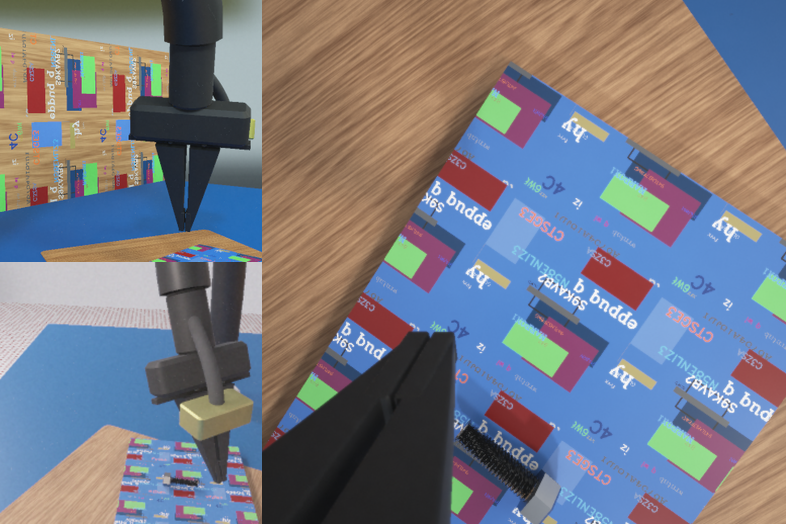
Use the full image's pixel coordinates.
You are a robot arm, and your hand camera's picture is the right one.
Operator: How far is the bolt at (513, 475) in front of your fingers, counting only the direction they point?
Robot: Roughly 1.0 cm.
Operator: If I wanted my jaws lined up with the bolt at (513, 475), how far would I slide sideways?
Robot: It comes to 1.7 cm to the right.
